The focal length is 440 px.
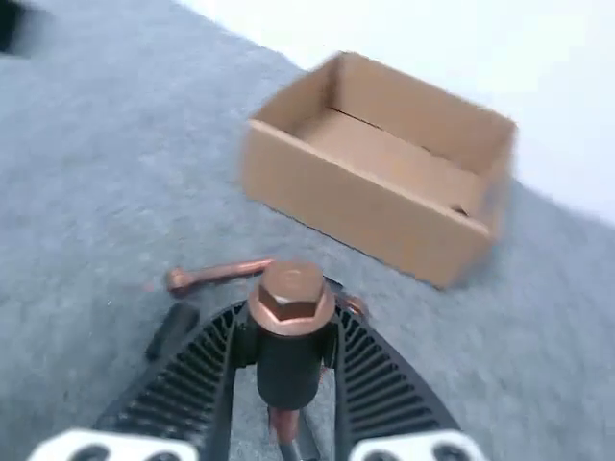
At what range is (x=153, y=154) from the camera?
358 mm

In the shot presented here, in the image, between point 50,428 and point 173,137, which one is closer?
point 50,428

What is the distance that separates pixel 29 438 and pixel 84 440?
0.587 ft

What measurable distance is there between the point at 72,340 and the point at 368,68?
35.0 centimetres

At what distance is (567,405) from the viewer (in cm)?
28.3

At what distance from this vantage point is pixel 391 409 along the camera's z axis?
0.09 m

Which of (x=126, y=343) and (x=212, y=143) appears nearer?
(x=126, y=343)

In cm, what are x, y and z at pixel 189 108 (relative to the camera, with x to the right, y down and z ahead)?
(-10.7, -11.1, 41.4)

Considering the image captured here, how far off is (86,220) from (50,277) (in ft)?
0.16

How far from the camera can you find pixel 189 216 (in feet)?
1.06

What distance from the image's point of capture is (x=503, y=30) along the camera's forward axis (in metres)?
0.41

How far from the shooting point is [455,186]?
1.405 feet

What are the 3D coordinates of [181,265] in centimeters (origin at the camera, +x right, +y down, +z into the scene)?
(-8.1, 2.7, 29.1)

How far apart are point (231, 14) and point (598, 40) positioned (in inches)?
15.91

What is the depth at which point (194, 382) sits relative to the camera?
3.62 inches

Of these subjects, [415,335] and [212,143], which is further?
[212,143]

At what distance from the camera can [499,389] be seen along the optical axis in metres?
0.28
